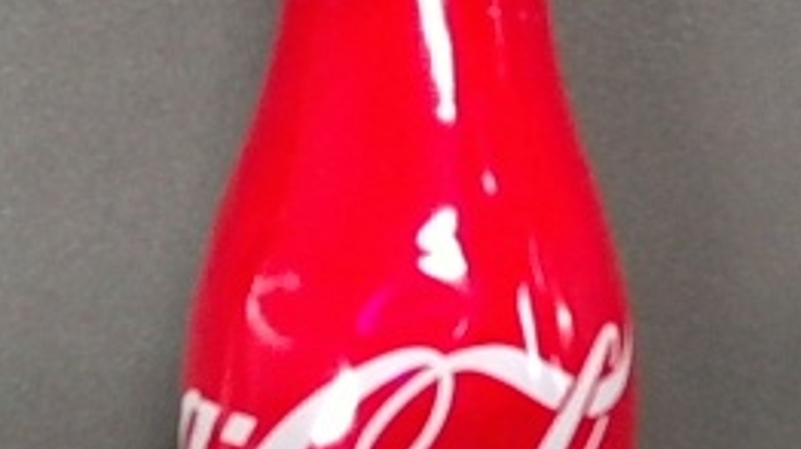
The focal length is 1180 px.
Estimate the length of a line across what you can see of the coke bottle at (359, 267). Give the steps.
Real span ≈ 4.6 cm
Opposite edges: (206, 267), (619, 267)
Apparent span = 619 - 206 = 413 px
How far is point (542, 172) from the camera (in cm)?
12.6
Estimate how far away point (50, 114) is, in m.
0.155
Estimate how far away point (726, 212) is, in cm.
16.3
